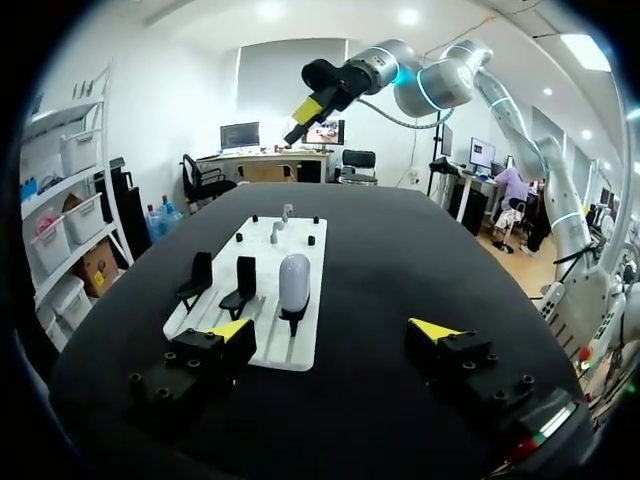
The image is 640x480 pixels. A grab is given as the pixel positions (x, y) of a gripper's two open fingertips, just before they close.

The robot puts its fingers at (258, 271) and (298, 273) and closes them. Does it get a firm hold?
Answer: No

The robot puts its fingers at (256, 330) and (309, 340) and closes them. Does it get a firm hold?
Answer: No

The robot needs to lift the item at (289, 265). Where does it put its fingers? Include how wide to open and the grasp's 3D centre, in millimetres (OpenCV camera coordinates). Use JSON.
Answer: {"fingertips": [[269, 292], [320, 295]], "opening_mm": 46, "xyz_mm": [-32, 44, 181]}

